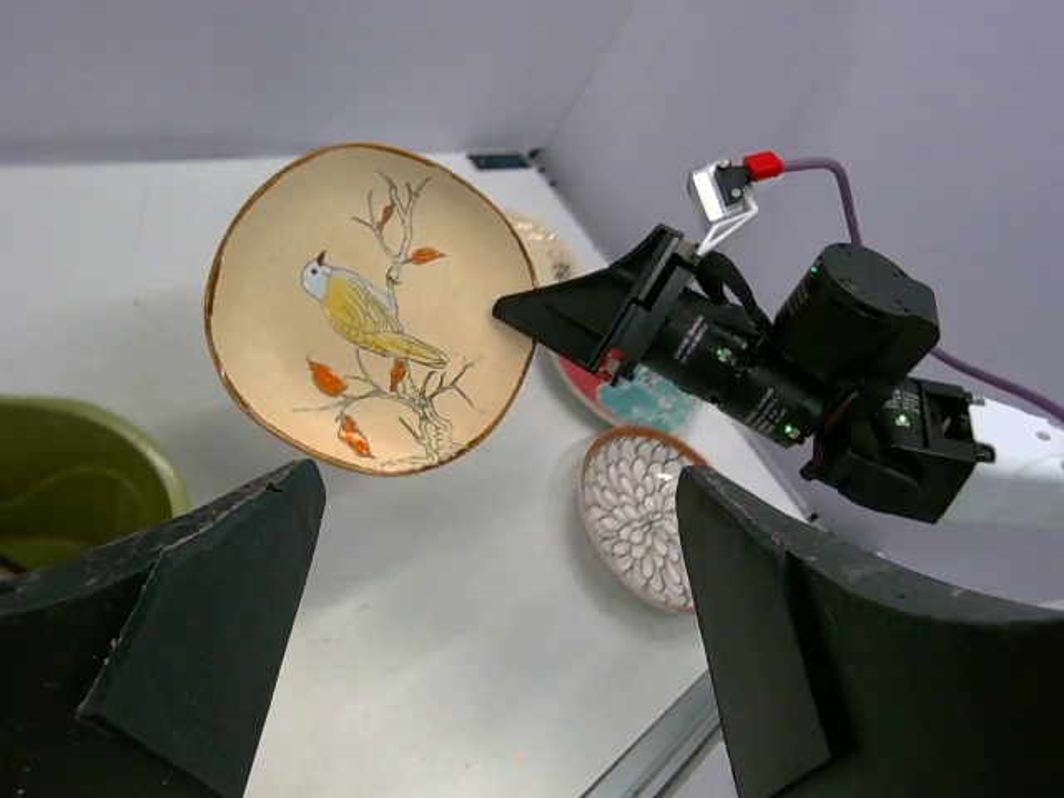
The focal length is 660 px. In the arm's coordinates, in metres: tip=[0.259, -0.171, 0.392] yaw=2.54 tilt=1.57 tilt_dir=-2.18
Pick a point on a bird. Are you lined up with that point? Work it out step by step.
Bird: at (359, 311)
Spot straight below the gripper: (241, 762)
Offset right in the image ~ -0.015 m, after correcting for the viewing angle (in raw pixels, the point is right of the landing spot)
Offset up in the image ~ 0.223 m
Image right, in the arm's axes = (cos(yaw), sin(yaw)) = (cos(2.54), sin(2.54)) = (-0.824, 0.566)
Image up, in the arm's axes = (-sin(yaw), cos(yaw)) = (-0.566, -0.824)
Move = offset right * image right + offset up * image up = -0.015 * (-0.824, 0.566) + 0.223 * (-0.566, -0.824) = (-0.114, -0.192) m
Goal = tip + move = (0.259, -0.171) + (-0.114, -0.192) = (0.145, -0.363) m
Length of the move = sqrt((-0.114)**2 + (-0.192)**2) = 0.223 m
Lined up (within 0.02 m)? 0.223 >= 0.02, so no
